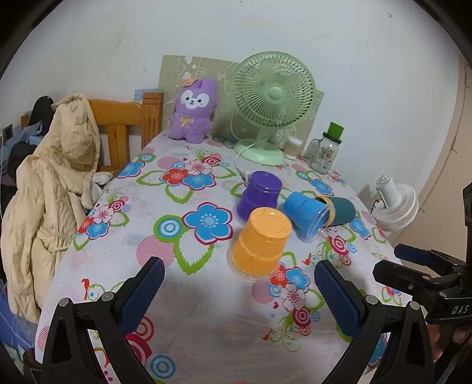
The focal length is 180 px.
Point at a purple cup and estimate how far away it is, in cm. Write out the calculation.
Pixel: (262, 191)
Edges: (244, 191), (276, 205)
Size in pixels = sqrt((276 - 244)^2 + (205 - 191)^2) = 35 px
True size ≈ 5.8 cm
Distance = focal length * true size / size in pixels = 180 * 5.8 / 35 = 29.8 cm
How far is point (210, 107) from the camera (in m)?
0.51
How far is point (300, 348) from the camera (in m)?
0.16
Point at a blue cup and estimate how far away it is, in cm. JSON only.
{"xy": [309, 214], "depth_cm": 29.1}
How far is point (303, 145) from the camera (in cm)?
67.4
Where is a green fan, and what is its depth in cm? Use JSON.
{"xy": [273, 88], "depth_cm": 35.6}
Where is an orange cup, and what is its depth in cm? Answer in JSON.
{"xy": [258, 250], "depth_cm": 20.5}
